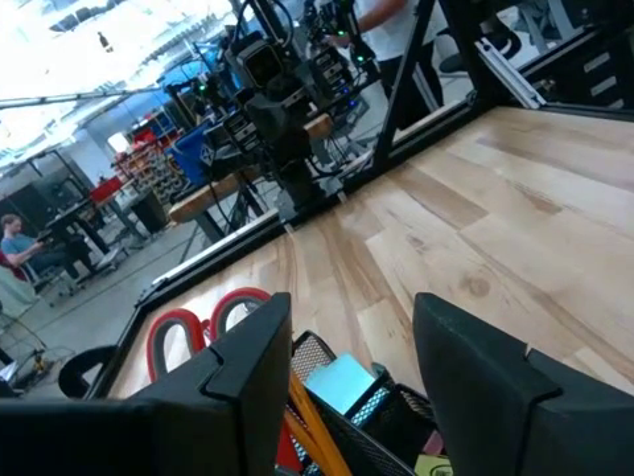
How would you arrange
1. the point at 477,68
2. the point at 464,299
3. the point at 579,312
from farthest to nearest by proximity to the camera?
the point at 477,68 → the point at 464,299 → the point at 579,312

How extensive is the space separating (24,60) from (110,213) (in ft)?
5.868

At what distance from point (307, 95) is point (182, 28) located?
188.78 inches

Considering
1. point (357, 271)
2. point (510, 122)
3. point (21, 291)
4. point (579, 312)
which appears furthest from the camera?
point (21, 291)

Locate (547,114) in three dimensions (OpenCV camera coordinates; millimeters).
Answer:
(330, -177, 606)

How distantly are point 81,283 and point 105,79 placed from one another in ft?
8.031

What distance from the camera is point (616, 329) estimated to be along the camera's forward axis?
0.895ft

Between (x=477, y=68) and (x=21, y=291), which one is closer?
(x=477, y=68)

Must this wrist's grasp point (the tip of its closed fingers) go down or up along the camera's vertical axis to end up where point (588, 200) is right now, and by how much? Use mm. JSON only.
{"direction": "up", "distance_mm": 55}

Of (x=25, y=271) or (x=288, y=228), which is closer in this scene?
(x=288, y=228)

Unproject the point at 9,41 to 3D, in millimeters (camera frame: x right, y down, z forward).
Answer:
(-3098, -1979, 4322)

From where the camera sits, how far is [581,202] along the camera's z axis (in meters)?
0.398

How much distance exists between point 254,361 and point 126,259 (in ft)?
19.014

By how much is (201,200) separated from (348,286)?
136.6cm

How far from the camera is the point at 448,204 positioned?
21.21 inches

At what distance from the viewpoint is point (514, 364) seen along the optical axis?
68 millimetres

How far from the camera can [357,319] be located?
43.8cm

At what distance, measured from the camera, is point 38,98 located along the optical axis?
4.580 metres

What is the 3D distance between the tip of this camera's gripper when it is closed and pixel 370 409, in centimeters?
19.7

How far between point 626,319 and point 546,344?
5.2 cm

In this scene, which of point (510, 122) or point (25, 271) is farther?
point (25, 271)

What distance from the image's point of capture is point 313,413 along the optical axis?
0.219m

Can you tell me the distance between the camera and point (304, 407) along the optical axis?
0.216 metres

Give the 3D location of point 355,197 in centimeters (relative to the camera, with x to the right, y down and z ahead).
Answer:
(6.7, -7.0, 74.1)

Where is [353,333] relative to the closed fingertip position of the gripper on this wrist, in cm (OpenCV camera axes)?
(2.4, 7.4, 31.0)

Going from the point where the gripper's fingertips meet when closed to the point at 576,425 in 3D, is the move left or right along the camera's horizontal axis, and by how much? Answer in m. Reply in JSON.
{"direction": "right", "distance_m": 0.019}

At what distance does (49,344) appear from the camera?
4006 mm
